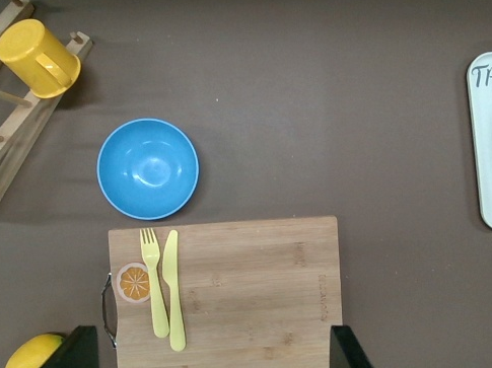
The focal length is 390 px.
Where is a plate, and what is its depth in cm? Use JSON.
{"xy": [147, 165], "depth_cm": 56.6}
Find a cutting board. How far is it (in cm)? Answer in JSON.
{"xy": [260, 280], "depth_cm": 56.7}
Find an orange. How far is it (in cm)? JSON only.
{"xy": [133, 287], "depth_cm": 56.3}
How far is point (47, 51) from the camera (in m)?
0.47
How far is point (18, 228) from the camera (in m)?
0.58
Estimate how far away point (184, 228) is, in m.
0.57
